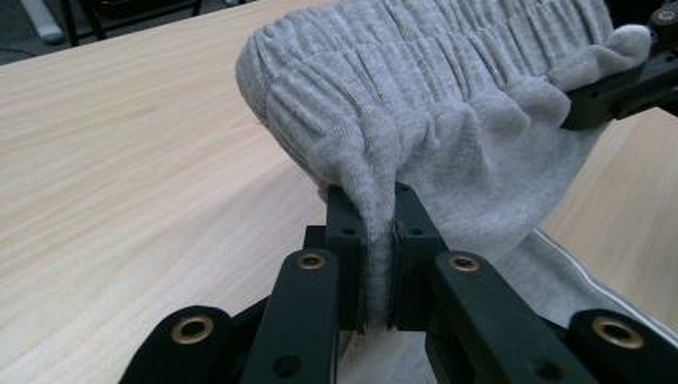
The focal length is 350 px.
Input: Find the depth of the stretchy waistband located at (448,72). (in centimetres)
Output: 11.6 centimetres.
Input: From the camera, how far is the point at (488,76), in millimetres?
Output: 121 millimetres.
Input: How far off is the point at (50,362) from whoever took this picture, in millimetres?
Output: 168 millimetres.
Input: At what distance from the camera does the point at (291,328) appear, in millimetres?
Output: 54 millimetres.
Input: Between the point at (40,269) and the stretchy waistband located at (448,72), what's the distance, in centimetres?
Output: 23.5 centimetres.
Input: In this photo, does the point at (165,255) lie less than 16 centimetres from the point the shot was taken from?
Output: No.
